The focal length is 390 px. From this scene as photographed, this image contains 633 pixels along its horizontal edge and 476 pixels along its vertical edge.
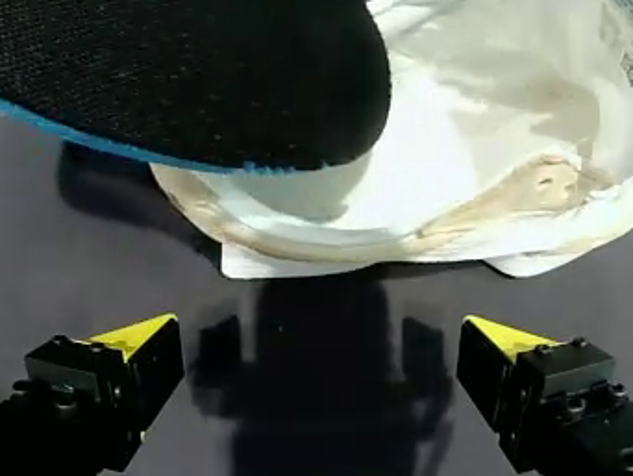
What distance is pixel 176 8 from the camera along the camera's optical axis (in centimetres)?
6.0

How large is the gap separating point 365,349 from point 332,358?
0.058 feet

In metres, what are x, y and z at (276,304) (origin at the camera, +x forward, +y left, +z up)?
(0.200, 0.020, -0.035)

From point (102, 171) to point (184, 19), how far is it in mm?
181

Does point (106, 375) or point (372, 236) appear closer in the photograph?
point (106, 375)

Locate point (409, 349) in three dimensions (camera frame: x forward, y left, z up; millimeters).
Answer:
(196, -48, -59)

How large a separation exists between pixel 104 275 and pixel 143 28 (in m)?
0.184

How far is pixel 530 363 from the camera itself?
0.071m

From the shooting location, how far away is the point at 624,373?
189 millimetres

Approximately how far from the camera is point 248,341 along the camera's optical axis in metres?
0.199

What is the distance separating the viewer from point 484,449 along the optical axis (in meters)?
0.189

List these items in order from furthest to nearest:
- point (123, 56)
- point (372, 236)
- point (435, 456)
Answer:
point (435, 456)
point (372, 236)
point (123, 56)

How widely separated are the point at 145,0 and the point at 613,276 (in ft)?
0.883

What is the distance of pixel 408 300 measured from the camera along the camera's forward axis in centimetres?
19.8

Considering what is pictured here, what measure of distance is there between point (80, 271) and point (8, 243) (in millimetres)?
70

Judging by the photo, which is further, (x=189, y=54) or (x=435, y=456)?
(x=435, y=456)

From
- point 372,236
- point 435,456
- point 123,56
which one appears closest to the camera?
point 123,56

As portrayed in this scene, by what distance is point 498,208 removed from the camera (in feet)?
0.337

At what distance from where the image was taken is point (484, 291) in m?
0.197

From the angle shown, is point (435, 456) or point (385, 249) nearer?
point (385, 249)

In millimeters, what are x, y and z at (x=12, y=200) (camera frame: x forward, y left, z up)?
(209, 210, 17)

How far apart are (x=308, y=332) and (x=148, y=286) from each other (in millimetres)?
90

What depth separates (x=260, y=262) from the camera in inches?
7.71
